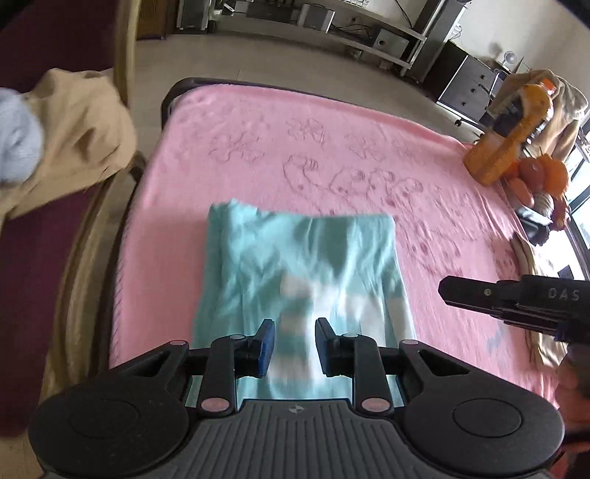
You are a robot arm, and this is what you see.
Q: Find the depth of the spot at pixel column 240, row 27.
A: Around 58.7 inches
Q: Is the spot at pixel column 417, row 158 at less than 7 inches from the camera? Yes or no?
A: No
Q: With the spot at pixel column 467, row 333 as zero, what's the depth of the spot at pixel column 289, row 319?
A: Around -2.6 inches
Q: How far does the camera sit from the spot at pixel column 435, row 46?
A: Around 59.9 inches
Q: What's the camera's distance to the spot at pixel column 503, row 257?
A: Around 14.9 inches
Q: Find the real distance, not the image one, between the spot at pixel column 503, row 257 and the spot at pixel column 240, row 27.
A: Around 87.9 inches
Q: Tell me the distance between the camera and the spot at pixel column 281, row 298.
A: Around 8.5 inches
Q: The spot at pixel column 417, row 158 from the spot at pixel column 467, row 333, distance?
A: Around 12.3 inches
